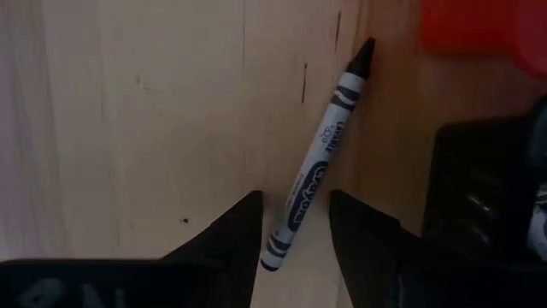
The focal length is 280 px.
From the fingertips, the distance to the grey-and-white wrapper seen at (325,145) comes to 2.8 cm.
